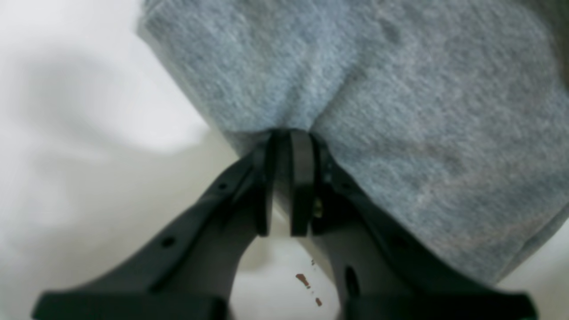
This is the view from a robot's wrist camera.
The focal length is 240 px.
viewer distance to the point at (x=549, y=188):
4.8 inches
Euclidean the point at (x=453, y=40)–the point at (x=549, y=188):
3.6 inches
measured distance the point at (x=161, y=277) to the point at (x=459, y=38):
6.0 inches
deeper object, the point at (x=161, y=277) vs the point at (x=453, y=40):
the point at (x=453, y=40)
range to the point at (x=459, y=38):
4.5 inches
